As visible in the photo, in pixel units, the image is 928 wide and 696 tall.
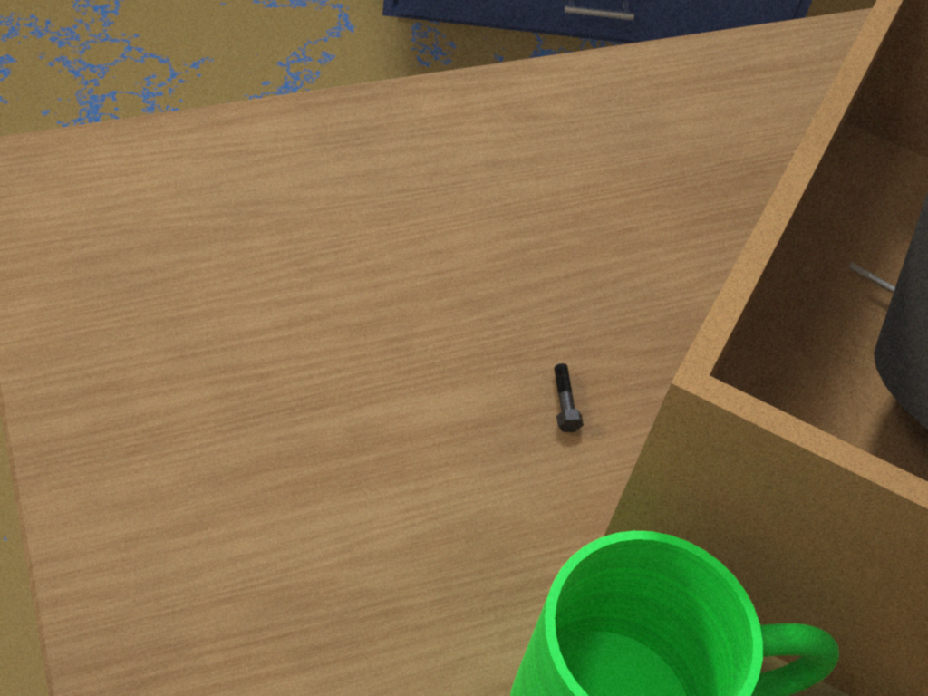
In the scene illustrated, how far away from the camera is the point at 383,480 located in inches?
19.64

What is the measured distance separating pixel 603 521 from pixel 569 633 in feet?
0.18

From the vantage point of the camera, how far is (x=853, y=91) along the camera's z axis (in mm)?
483

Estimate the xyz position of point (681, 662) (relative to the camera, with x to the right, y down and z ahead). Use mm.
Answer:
(77, 111, 453)

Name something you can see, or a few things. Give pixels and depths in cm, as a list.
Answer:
- bolt (568, 410): 51.7 cm

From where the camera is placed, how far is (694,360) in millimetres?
398

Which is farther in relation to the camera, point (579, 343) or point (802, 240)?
point (802, 240)

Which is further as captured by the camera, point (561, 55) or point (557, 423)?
point (561, 55)

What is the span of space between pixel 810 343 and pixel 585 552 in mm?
204

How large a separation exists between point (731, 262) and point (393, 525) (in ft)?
0.69

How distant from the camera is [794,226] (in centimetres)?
60.1

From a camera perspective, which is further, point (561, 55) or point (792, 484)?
point (561, 55)

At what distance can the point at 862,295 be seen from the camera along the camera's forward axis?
581 millimetres

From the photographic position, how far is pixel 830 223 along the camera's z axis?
23.83 inches

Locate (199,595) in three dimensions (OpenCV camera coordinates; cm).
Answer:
(-9.5, 8.9, 46.2)

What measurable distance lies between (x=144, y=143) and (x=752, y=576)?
33.4cm

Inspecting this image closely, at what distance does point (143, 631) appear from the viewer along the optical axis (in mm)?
452

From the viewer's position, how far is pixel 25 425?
1.622ft
